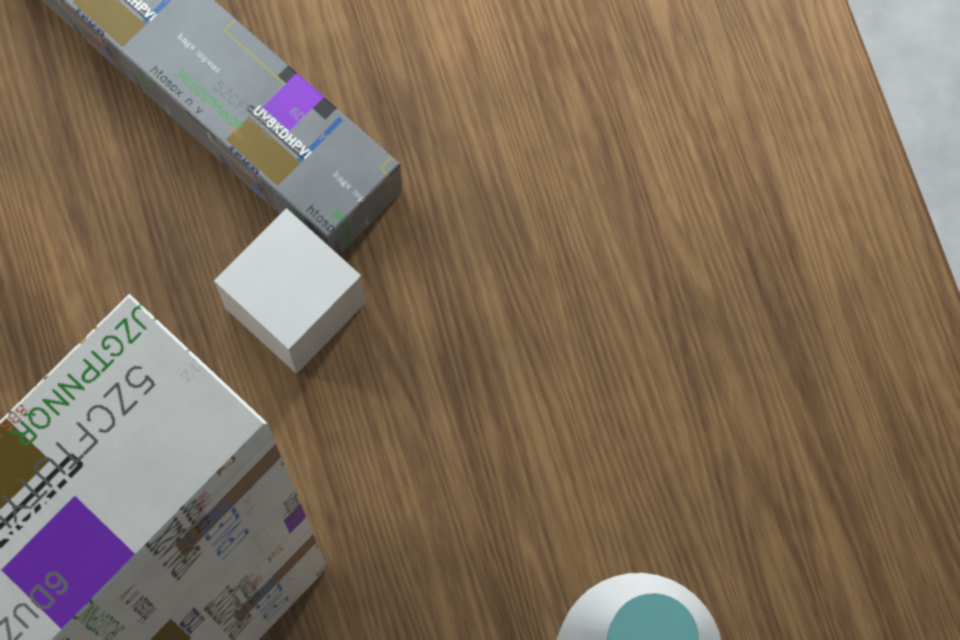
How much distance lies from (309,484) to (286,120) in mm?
157

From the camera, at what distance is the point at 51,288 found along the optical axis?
0.924m

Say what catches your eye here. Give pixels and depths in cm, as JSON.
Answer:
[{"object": "cube", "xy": [291, 290], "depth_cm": 87.9}]

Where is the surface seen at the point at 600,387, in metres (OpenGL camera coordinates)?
(0.052, -0.029, -0.914)

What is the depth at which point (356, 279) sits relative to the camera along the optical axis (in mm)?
881

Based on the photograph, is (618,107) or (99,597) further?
(618,107)

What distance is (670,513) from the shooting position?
900 millimetres

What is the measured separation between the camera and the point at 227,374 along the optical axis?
91.4 centimetres

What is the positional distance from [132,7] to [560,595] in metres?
0.315

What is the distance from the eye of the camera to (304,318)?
876 mm

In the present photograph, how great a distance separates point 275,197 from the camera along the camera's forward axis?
90.9cm

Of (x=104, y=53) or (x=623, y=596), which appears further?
(x=104, y=53)

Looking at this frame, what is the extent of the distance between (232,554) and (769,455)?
11.29 inches

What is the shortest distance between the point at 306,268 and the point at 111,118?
13.1 centimetres

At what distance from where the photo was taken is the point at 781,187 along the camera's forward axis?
36.96 inches

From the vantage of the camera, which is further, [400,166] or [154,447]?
[400,166]

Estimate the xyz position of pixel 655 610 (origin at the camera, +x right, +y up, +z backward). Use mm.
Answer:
(59, -97, -702)

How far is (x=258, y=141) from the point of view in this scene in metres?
0.903
